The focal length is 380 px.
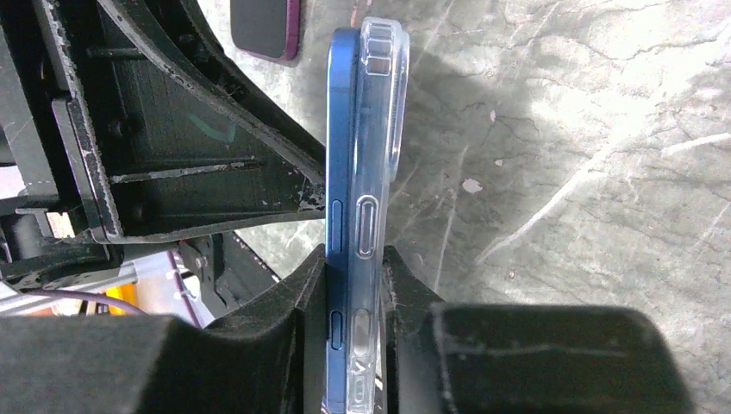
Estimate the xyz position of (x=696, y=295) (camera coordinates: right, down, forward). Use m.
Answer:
(0.094, 0.026, 0.107)

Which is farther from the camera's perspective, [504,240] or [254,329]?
[504,240]

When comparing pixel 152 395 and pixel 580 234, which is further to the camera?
pixel 580 234

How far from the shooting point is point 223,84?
15.4 centimetres

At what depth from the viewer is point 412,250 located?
183 mm

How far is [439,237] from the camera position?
0.169 metres

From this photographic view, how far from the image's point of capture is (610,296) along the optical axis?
123 millimetres

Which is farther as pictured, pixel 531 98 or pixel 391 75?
pixel 531 98

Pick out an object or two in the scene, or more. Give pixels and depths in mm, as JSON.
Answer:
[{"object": "phone", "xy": [342, 130], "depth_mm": 101}]

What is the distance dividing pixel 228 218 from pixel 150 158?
0.034 meters

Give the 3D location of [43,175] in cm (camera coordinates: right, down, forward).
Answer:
(-10.4, -0.9, 11.7)

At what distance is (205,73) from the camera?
15.0cm

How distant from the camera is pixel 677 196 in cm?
10.5

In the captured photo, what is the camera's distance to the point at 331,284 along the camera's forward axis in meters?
0.118

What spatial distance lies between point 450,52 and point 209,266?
317 millimetres

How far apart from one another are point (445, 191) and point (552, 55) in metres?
0.065

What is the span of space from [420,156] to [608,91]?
0.248 feet

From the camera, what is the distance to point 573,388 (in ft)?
0.097
